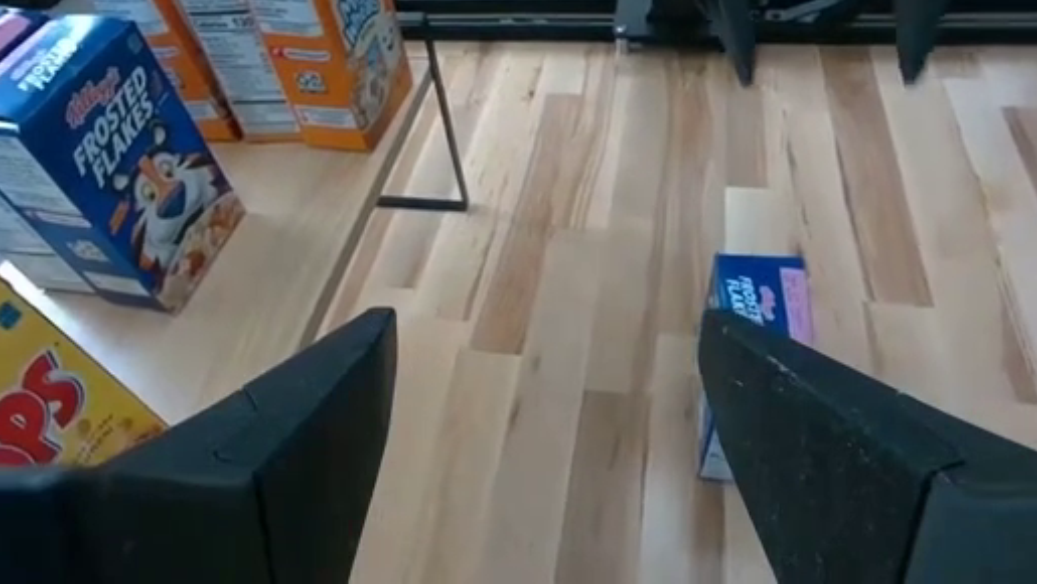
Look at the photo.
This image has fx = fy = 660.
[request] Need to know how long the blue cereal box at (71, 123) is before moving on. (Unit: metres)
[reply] 0.13
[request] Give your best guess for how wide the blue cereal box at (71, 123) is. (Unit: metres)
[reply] 0.08
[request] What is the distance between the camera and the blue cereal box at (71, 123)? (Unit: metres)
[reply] 0.25
